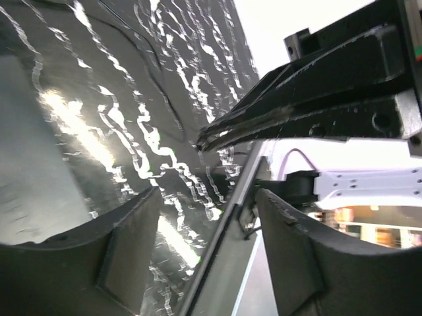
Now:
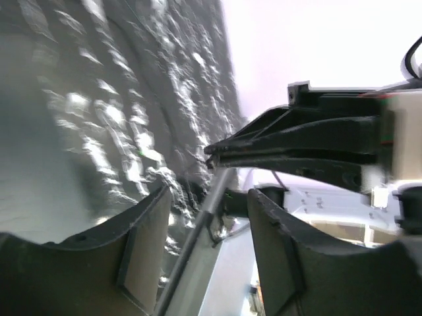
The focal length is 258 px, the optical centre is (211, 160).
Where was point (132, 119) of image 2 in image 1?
[140, 119]
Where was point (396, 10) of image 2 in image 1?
out of view
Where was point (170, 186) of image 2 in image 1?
[189, 181]
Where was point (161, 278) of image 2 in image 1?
[188, 271]
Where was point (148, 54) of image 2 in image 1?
[151, 55]
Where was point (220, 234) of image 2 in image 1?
[252, 226]
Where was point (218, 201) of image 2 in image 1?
[248, 193]
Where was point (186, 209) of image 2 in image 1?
[210, 202]
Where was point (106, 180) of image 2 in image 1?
[117, 179]
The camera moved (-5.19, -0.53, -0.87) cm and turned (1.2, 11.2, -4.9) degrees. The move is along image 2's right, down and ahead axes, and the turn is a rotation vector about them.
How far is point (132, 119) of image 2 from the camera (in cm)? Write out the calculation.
In image 1: (140, 119)
Lens distortion: small
Without the rotation = (140, 119) rotated by (-1.2, -11.2, 4.9) degrees = (86, 113)
Parallax in x = 86 − 132 = -46 px
Pixels from centre = 86 − 211 = -125 px
Depth = (focal length × move right − pixels from centre × move ahead) / parallax = (258 × (-5.19) − (-125) × (-0.87)) / (-46) = (-1339.02 − 108.75) / (-46) = -1447.77 / (-46) = 31.5 cm
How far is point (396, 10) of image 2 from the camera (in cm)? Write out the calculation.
In image 1: out of view, so can't triangulate
Estimated depth ≈ 52.9 cm
